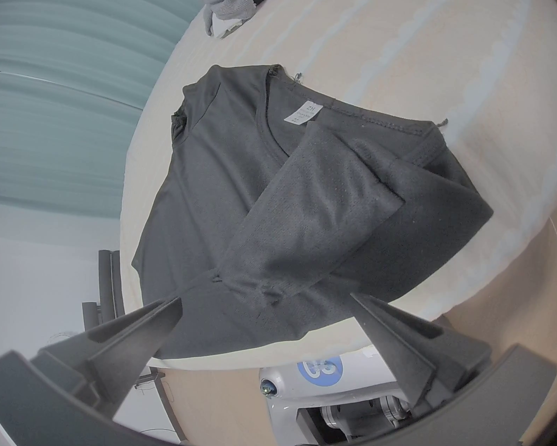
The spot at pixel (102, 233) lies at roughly 1668 mm from the camera.
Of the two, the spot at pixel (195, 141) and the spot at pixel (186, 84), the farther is the spot at pixel (186, 84).
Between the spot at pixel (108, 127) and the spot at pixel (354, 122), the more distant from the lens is the spot at pixel (108, 127).
